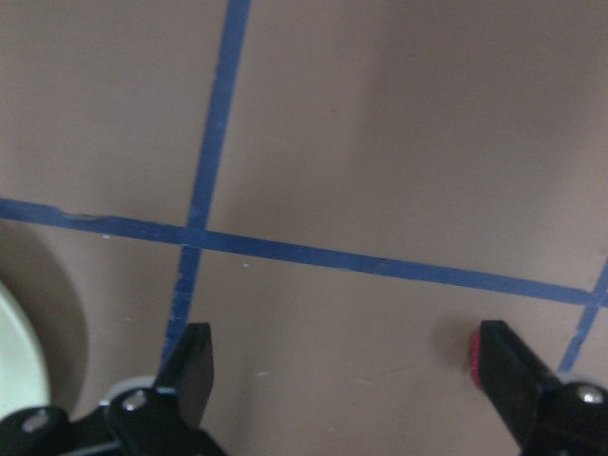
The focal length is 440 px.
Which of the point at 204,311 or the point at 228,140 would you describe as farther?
the point at 204,311

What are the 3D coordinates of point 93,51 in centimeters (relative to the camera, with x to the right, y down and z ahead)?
(-9.3, -7.5, 19.0)

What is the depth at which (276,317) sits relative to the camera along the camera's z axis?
0.774ft

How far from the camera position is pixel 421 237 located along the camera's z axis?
0.758 feet

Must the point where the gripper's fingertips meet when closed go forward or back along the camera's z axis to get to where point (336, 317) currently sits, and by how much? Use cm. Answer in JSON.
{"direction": "forward", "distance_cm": 8.1}

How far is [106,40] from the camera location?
18.9 cm

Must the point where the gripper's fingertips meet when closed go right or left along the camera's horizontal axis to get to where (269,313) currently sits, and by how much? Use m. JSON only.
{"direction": "left", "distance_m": 0.034}

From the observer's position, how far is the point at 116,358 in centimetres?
23.0

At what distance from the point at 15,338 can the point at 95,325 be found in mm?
36

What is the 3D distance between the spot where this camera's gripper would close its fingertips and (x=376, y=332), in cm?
9.2

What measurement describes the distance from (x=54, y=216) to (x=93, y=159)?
3.3 cm

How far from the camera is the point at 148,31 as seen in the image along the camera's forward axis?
18.9 centimetres

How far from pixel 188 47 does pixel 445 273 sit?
0.552 ft

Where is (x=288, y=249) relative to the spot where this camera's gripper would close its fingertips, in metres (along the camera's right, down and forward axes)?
(-0.023, -0.027, 0.066)

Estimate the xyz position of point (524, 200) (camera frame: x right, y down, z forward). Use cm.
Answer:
(11.1, -1.4, 23.1)

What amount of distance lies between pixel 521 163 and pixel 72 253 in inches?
8.87

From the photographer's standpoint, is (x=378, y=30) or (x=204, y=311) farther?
(x=204, y=311)

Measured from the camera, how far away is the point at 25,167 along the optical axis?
20.0 centimetres

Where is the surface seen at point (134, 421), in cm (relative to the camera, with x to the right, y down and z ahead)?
(-3.7, 4.1, 9.2)

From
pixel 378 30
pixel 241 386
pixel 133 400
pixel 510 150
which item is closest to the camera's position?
pixel 133 400

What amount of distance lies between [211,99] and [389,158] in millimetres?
88

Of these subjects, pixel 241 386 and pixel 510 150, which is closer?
pixel 510 150

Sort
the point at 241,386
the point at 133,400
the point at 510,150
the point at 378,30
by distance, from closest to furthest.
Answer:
the point at 133,400
the point at 378,30
the point at 510,150
the point at 241,386

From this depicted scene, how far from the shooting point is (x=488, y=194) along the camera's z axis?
0.228 metres

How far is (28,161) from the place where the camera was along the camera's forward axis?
7.86 inches

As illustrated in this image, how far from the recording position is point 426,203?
22.6 centimetres

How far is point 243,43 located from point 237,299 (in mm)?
124
